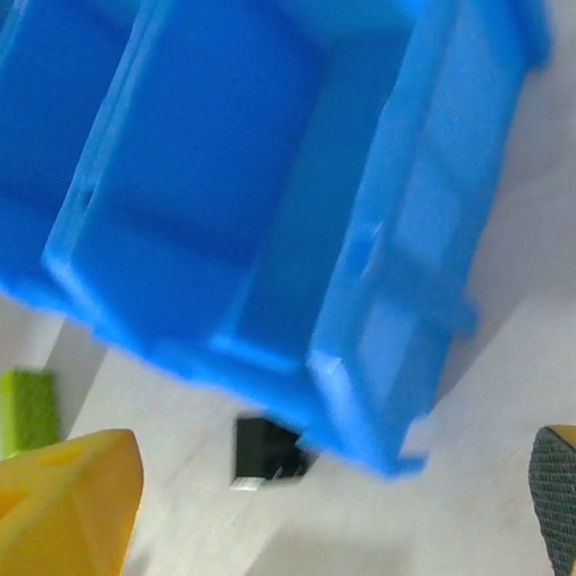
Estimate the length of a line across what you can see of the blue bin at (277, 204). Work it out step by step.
Actual span ≈ 17.8 cm
Edges: (114, 78), (485, 219)
Span in the image = √((485 - 114)² + (219 - 78)²) = 397 px
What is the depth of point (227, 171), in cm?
27.5
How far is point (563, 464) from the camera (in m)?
0.082
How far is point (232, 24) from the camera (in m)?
0.259
